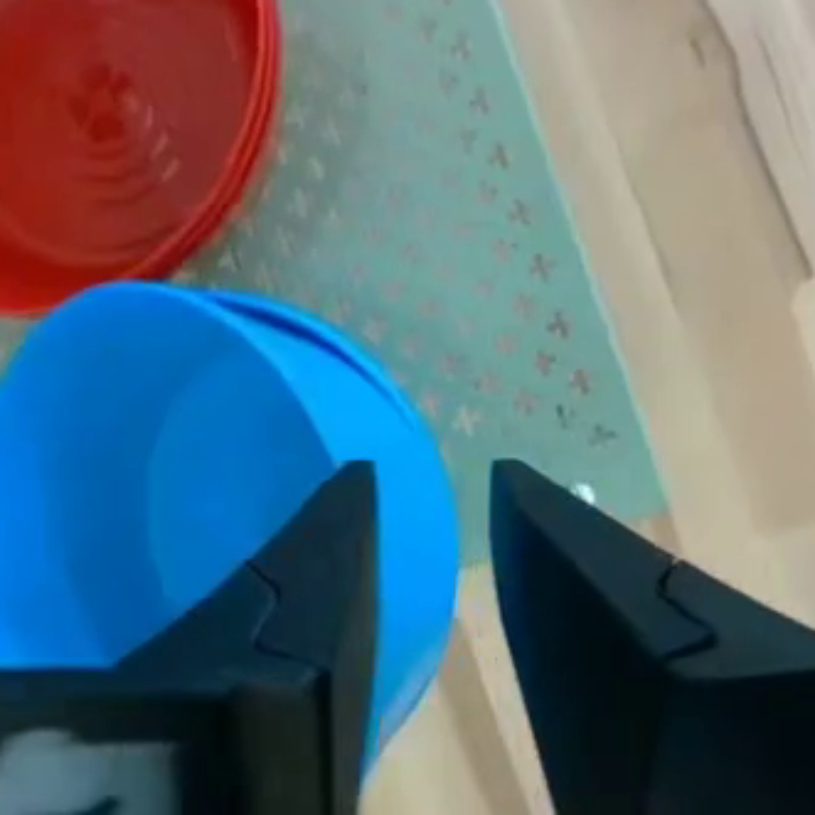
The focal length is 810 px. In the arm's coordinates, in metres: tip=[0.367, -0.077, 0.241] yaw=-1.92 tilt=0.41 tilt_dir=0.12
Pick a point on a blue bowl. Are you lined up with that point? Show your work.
Blue bowl: pixel (185, 405)
Where the gripper would land: (493, 437)
Error right in the picture ≈ -0.077 m
Error up in the picture ≈ 0.009 m
Picture right, in the arm's axes = (cos(yaw), sin(yaw)) = (cos(-1.92), sin(-1.92)) = (-0.342, -0.940)
Picture up, in the arm's axes = (-sin(yaw), cos(yaw)) = (0.940, -0.342)
Move = error right * picture right + error up * picture up = -0.077 * (-0.342, -0.940) + 0.009 * (0.940, -0.342) = (0.035, 0.069) m
New position = tip + move = (0.367, -0.077) + (0.035, 0.069) = (0.402, -0.008) m
Length of the move = sqrt(0.035^2 + 0.069^2) = 0.077 m
Lined up (within 0.02 m)? 0.077 >= 0.02, so no
